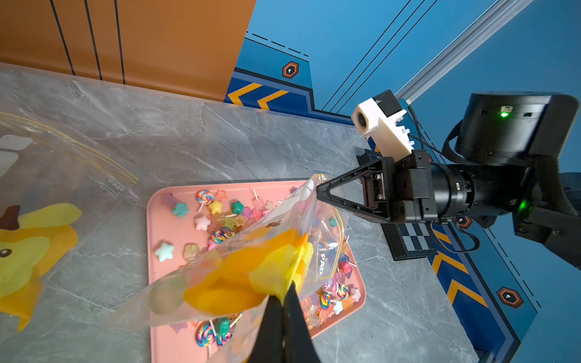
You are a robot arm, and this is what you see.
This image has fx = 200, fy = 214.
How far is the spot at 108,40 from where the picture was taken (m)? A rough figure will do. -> 0.34 metres or so.
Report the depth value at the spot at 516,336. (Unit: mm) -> Somewhere near 517 millimetres.
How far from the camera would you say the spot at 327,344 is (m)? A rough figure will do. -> 0.35 metres, roughly.
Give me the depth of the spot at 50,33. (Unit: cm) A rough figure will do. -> 31 centimetres or so.
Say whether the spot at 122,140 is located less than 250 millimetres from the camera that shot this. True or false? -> false
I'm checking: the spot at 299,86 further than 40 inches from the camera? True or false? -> false
